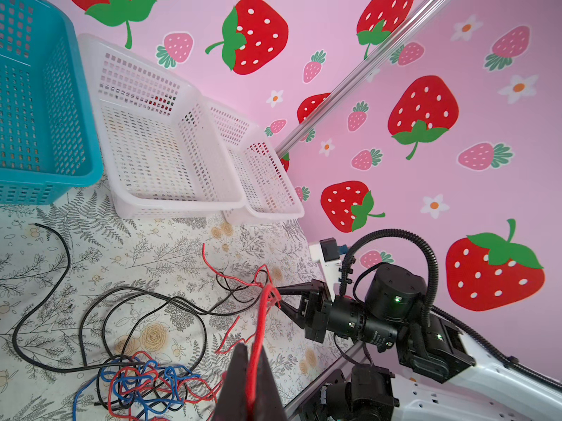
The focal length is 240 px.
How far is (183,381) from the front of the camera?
1.064ft

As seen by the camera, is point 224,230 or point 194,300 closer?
point 194,300

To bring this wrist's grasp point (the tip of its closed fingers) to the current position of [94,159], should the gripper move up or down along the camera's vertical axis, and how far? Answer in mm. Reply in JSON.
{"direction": "up", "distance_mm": 118}

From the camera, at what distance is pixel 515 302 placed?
62.1 centimetres

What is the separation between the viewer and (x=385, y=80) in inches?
32.79

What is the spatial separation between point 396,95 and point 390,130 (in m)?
0.101

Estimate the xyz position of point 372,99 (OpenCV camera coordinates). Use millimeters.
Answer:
(297, -343, 851)

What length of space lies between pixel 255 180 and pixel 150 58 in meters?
0.412

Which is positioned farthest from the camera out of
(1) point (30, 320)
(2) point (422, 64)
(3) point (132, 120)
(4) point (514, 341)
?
(2) point (422, 64)

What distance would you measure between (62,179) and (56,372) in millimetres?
208

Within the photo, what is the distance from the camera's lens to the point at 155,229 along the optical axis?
0.420m

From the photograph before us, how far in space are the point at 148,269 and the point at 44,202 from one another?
0.552 feet

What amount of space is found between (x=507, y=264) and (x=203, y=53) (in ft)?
2.891

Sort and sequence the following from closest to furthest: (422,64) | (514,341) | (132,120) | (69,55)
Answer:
(69,55) < (132,120) < (514,341) < (422,64)

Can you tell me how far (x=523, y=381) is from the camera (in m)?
0.360

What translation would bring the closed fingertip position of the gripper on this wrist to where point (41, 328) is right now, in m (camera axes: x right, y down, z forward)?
(-0.269, 0.075, 0.146)

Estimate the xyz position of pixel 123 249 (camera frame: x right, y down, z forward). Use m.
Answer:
(-0.260, 0.061, 0.356)

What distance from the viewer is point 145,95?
0.521m

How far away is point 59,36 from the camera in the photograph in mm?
368

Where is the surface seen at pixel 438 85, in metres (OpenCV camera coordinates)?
(0.435, -0.329, 0.749)

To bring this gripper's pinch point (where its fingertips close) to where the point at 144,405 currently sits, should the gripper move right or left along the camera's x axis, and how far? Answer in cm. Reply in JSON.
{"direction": "left", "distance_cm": 2.6}

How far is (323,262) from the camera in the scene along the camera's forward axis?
388 millimetres

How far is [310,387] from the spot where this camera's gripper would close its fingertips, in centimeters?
53.1

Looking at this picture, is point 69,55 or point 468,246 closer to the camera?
point 69,55

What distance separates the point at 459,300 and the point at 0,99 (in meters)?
1.042

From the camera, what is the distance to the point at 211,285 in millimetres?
452

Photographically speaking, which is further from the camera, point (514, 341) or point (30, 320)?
point (514, 341)
